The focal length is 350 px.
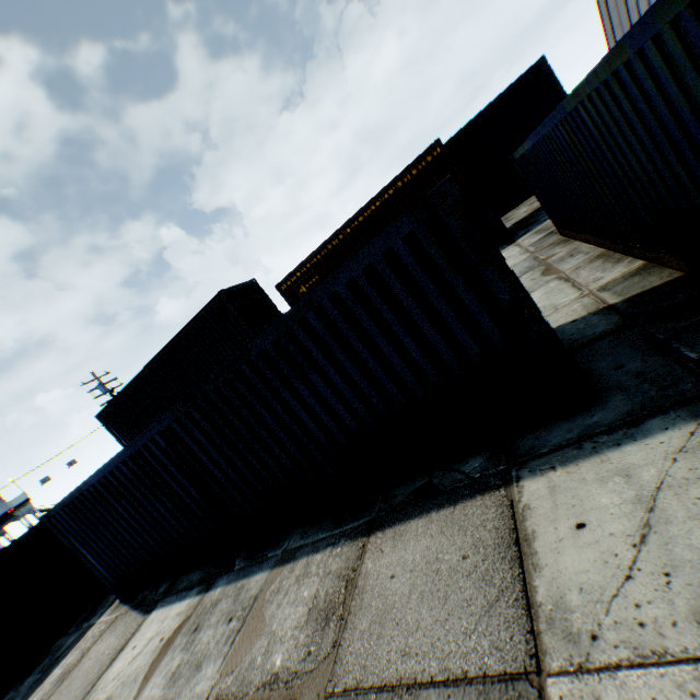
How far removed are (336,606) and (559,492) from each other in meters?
2.71

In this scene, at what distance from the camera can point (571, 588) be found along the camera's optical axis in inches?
101

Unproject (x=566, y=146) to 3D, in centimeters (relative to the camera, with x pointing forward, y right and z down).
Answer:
(629, 388, -366)

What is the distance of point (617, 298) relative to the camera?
18.6 feet

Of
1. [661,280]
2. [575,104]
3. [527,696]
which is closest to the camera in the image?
[527,696]

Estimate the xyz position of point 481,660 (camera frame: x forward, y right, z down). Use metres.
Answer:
(2.54, 0.96, 2.25)

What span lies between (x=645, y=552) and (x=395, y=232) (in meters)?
3.53

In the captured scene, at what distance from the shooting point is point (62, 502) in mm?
8492

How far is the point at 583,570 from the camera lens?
261 cm

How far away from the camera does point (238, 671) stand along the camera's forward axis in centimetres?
410

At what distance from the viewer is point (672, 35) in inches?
109

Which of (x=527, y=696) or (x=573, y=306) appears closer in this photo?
(x=527, y=696)

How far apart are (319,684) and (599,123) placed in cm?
726

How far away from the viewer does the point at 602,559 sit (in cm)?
259

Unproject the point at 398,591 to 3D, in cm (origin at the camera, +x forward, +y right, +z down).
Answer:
(356, 50, 245)

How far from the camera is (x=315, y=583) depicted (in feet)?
14.9

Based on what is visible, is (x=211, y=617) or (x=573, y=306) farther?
(x=573, y=306)

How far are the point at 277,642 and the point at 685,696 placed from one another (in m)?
3.81

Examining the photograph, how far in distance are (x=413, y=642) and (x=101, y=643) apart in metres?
8.49

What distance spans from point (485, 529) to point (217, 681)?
12.2 ft

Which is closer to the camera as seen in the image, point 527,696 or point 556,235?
point 527,696

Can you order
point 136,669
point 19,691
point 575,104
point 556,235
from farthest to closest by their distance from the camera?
point 556,235, point 19,691, point 136,669, point 575,104

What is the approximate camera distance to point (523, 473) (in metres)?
3.81
